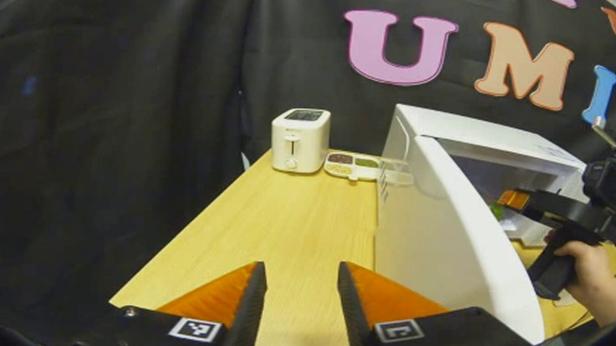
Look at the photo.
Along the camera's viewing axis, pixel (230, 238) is 0.413 m out.
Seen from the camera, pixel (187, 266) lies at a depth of 0.339 m.
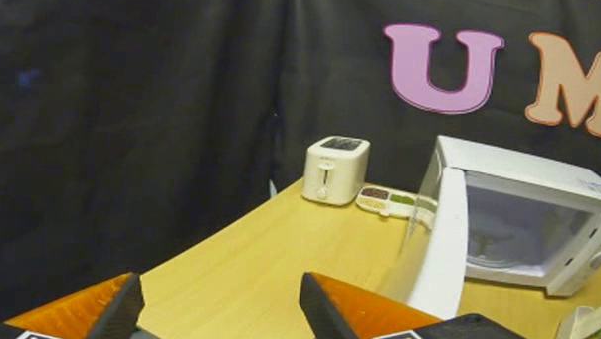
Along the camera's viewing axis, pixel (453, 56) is 0.704 m out.
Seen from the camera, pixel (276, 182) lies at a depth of 1.019 m.
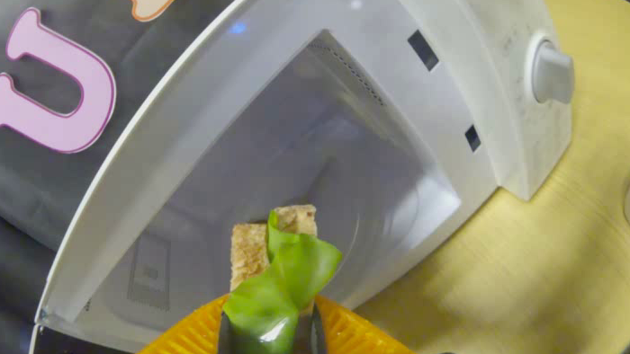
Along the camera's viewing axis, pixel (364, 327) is 0.104 m out.
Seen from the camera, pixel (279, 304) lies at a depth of 0.105 m.
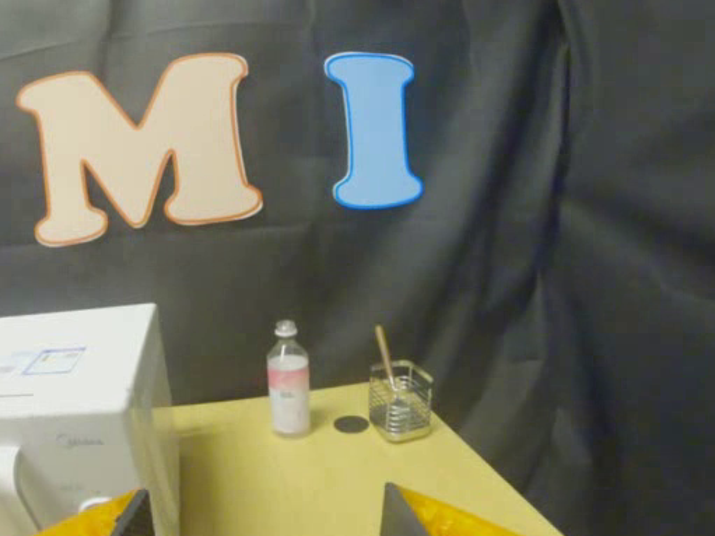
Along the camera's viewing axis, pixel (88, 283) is 0.621 m out.
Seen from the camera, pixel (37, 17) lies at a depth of 0.496 m.
